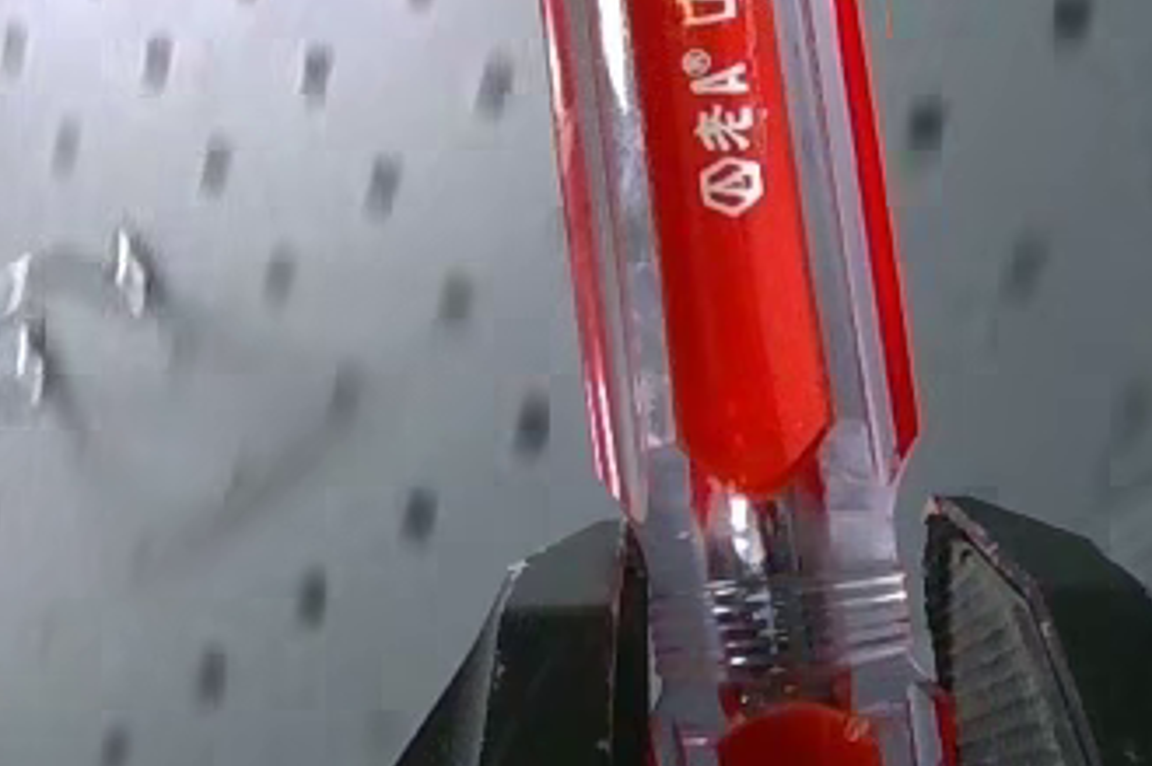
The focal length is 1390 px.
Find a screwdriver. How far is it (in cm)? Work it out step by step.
Location: (744, 334)
Edge pixels: (598, 460), (914, 420)
Size in pixels = sqrt((914 - 598)**2 + (460 - 420)**2) = 319 px
Real size ~ 2.3 cm
Depth = focal length * real size / size in pixels = 1390 * 2.3 / 319 = 10.0 cm
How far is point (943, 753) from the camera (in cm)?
9.5
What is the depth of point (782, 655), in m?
0.10
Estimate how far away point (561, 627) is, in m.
0.08
